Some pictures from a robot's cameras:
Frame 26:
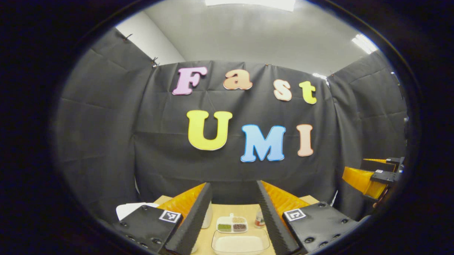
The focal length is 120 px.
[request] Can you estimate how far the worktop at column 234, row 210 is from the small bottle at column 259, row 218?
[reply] 309 mm
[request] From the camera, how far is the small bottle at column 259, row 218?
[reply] 408 mm
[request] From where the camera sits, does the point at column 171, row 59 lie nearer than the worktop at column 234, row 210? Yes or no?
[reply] No
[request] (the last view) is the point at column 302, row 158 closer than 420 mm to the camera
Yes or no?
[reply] No
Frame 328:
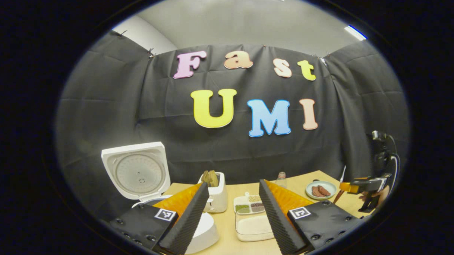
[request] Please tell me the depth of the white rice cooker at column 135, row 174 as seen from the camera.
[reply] 327 mm
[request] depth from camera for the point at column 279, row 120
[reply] 926 mm
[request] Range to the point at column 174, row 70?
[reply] 923 mm
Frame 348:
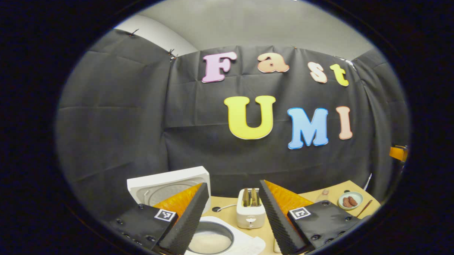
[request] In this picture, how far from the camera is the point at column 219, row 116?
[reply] 873 mm
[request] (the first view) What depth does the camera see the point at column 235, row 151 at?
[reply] 916 mm
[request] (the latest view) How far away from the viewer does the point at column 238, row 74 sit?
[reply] 863 mm
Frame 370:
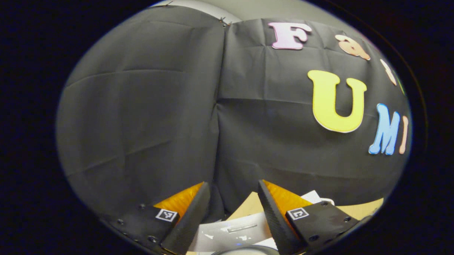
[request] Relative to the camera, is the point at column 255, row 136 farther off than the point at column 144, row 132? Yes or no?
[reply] Yes
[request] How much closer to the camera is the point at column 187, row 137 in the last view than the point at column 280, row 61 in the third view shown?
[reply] 181 mm
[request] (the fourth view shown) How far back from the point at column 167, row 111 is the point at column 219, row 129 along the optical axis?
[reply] 225 mm
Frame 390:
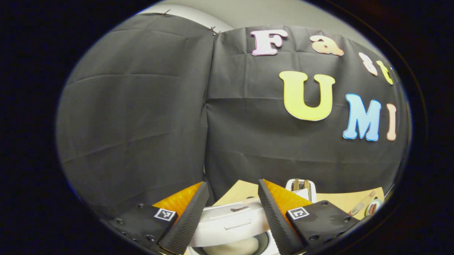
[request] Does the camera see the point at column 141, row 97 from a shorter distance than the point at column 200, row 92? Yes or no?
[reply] Yes
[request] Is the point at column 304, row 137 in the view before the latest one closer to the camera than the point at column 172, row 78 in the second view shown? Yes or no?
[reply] Yes
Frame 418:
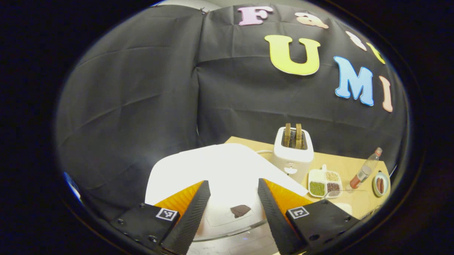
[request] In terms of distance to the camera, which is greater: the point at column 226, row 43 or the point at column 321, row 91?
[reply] The point at column 226, row 43
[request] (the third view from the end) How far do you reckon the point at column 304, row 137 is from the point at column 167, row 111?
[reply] 703 mm
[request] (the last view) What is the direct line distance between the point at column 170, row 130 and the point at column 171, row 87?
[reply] 345 mm
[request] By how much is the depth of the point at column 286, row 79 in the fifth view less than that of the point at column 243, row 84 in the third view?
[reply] 255 mm
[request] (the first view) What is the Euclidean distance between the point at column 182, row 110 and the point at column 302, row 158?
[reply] 1153 mm
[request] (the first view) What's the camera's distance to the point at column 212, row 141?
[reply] 917 mm
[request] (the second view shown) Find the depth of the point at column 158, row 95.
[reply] 914 mm
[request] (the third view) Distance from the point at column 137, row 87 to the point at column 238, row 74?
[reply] 806 mm
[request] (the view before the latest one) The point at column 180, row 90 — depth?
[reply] 692 mm
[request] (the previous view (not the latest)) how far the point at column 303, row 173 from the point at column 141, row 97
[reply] 1131 mm
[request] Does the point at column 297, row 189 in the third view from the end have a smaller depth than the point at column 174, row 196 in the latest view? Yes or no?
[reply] No
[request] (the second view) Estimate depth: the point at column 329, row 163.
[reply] 820 mm
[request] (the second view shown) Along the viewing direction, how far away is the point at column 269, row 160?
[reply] 944 mm
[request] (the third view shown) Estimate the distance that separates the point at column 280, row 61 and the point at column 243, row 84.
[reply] 443 mm
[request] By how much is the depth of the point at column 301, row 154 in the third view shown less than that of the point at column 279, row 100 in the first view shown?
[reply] 204 mm
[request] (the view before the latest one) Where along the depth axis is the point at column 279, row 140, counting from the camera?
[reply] 685 mm
